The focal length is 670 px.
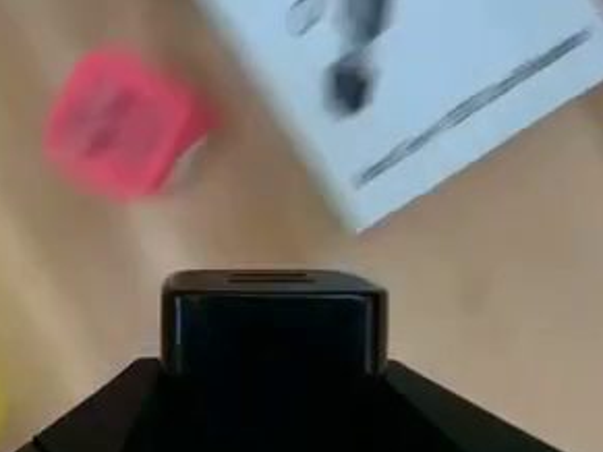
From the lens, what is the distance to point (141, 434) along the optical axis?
0.08 metres

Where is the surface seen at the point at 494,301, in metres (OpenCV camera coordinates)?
(0.057, 0.023, 0.208)

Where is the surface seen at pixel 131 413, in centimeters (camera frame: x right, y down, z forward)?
(-2.1, 2.3, 8.0)

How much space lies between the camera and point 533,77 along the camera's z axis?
18.6 cm

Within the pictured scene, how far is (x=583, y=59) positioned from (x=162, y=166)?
4.39 inches

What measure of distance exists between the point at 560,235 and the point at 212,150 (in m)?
0.11

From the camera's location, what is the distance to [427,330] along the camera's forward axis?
0.21m

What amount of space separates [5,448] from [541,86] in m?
0.21

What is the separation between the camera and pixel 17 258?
0.22m

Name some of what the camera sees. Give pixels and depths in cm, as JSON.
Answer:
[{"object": "small black plug cube", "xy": [274, 345], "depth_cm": 9.2}]

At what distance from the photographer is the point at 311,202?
210mm

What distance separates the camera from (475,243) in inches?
8.16

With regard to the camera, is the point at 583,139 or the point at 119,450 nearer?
the point at 119,450

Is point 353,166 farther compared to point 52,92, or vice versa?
point 52,92

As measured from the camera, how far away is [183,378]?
3.57 inches

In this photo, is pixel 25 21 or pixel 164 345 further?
pixel 25 21

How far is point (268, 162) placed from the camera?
8.26 inches

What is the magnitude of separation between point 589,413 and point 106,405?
0.17 meters
